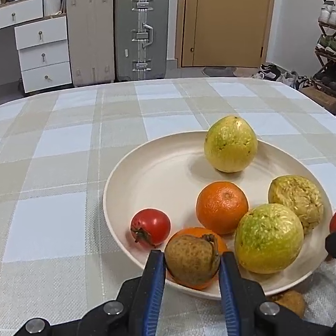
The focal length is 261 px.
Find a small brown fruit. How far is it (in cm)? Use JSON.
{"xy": [192, 262], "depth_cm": 11.8}
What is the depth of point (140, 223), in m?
0.230
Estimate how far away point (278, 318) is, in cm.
7.0
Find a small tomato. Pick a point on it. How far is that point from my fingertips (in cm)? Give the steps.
Where the fingertips would meet: at (191, 258), depth ≈ 13.1 cm
Small tomato: at (151, 226), depth ≈ 23.0 cm
Forward = object depth − fingertip depth = 23.0 − 13.1 = 9.9 cm
Right of the fingertips ≈ -3.6 cm
Down from the fingertips ≈ -0.3 cm
Total distance = √(forward² + right² + down²) = √(9.9² + (-3.6)² + (-0.3)²) = 10.5 cm
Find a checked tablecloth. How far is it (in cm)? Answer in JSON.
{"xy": [29, 196], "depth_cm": 28.3}
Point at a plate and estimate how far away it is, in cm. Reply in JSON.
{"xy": [156, 175], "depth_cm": 31.7}
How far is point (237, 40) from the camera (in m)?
2.637
